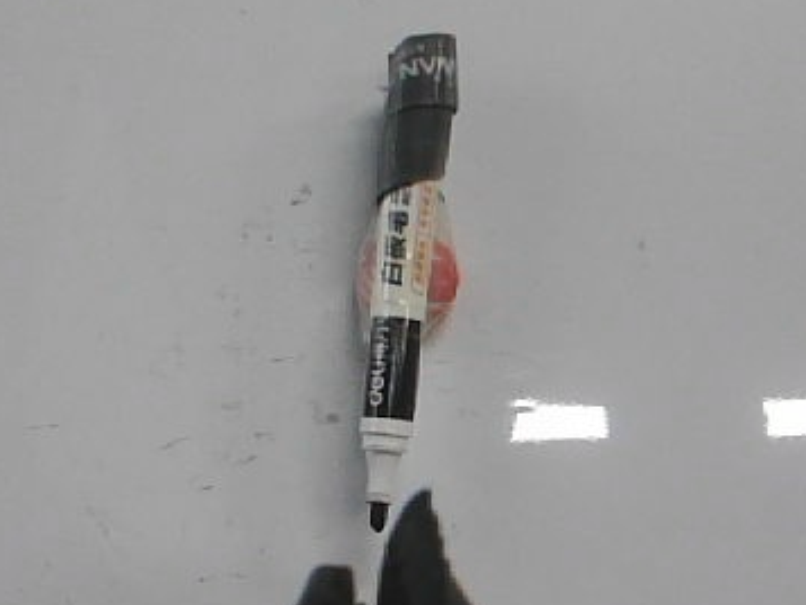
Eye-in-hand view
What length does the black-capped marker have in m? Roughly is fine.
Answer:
approximately 0.14 metres
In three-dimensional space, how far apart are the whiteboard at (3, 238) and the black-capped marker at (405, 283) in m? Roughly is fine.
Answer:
approximately 0.13 metres
